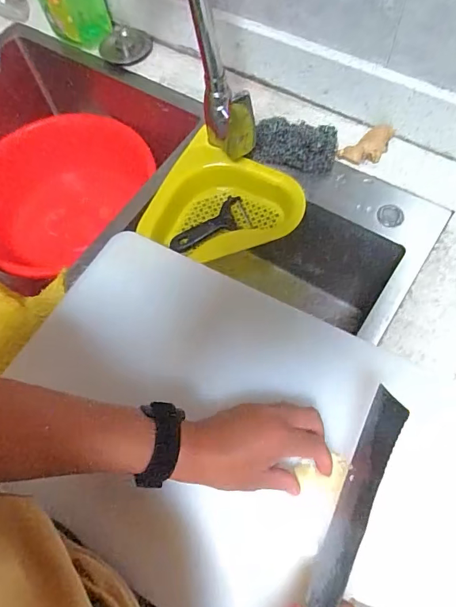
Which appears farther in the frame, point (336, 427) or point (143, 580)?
point (336, 427)

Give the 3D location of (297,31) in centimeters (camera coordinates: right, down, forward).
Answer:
(9.5, -36.9, 58.7)

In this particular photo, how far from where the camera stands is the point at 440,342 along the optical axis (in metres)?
0.48

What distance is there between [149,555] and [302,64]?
63.6cm

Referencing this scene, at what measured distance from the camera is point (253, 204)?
0.63 metres

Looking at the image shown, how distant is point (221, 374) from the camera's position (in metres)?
0.48

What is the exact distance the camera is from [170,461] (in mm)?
353

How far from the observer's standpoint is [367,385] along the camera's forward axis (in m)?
0.47

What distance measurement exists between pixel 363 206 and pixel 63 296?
40.4cm

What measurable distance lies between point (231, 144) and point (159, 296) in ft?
0.72

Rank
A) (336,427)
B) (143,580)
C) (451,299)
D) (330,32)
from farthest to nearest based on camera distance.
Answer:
1. (330,32)
2. (451,299)
3. (336,427)
4. (143,580)

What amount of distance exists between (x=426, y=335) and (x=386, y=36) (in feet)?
1.19

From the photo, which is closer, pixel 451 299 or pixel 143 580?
pixel 143 580

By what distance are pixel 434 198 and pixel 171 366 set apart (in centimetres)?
40.8

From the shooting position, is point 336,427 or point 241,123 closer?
point 336,427

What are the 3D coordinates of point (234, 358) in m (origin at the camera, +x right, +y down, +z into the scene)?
(0.007, 0.062, 0.483)

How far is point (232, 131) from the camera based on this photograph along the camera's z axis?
0.56 meters

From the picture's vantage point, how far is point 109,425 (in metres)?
0.34

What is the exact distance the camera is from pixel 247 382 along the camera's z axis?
475mm

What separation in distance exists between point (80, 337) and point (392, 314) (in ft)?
1.21

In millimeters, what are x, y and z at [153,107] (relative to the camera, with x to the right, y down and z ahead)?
(-126, -332, 729)

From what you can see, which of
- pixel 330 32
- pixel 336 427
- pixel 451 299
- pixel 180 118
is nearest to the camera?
pixel 336 427

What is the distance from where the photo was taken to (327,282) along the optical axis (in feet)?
2.39
